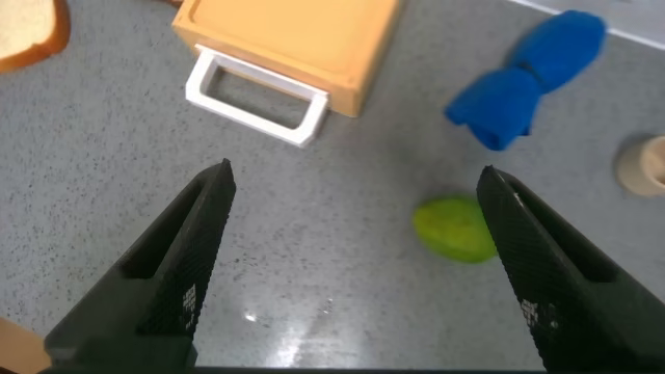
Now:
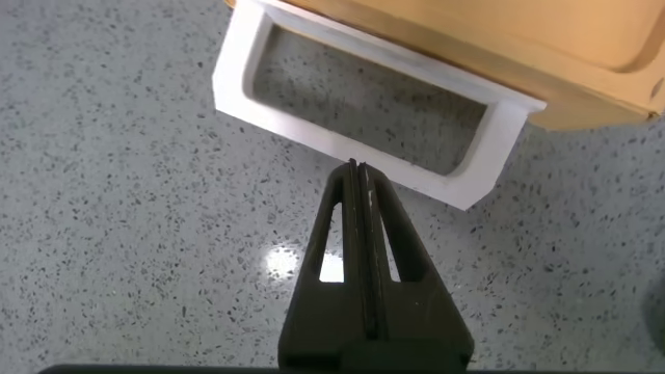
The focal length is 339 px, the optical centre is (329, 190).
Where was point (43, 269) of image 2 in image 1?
[67, 200]
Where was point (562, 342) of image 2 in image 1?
[371, 234]
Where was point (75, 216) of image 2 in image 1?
[95, 167]
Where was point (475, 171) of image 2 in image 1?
[303, 125]
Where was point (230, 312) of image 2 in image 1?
hidden
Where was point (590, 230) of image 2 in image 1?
[380, 170]
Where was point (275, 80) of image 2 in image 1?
[219, 95]
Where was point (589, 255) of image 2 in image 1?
[381, 183]
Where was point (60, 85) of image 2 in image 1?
[102, 96]
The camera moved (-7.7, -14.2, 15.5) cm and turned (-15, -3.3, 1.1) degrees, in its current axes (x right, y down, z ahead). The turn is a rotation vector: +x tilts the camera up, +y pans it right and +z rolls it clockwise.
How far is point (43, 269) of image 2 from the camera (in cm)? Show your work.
Same point in image 1: (67, 200)
Lens distortion: small
With the camera's turn undone = (67, 200) rotated by (15, 3.3, -1.1) degrees = (90, 116)
Disparity in y = 116 − 269 = -153 px
Pixels from centre = 116 − 190 = -74 px
Depth = (focal length × move down − pixels from centre × move ahead) ÷ disparity = (339 × (-14.2) − (-74) × 15.5) ÷ (-153) = (-4813.8 − (-1147)) ÷ (-153) = -3666.8 ÷ (-153) = 24.0 cm
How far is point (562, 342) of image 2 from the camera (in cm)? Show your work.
Same point in image 1: (371, 234)
Lens distortion: small
With the camera's turn undone = (371, 234) rotated by (15, 3.3, -1.1) degrees = (391, 144)
Disparity in y = 144 − 342 = -198 px
Pixels from centre = 144 − 190 = -46 px
Depth = (focal length × move down − pixels from centre × move ahead) ÷ disparity = (339 × (-14.2) − (-46) × 15.5) ÷ (-198) = (-4813.8 − (-713)) ÷ (-198) = -4100.8 ÷ (-198) = 20.7 cm
